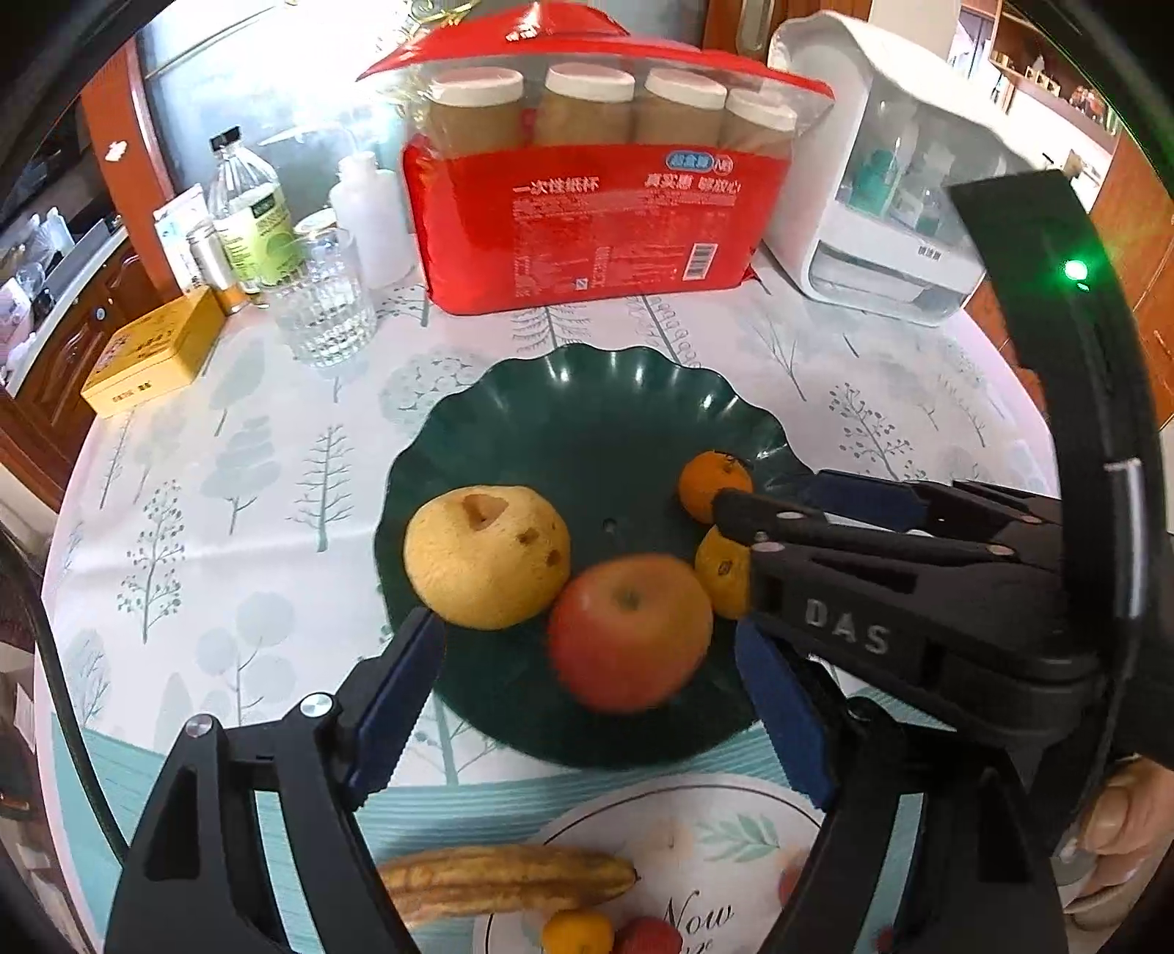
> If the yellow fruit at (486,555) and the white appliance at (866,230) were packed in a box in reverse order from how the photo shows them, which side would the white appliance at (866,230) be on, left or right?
Left.
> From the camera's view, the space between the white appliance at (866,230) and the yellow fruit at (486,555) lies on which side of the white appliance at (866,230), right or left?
Left.
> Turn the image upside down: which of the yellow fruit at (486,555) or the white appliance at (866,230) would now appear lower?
The white appliance.
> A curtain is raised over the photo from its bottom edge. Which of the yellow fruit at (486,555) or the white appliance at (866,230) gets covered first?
The yellow fruit.
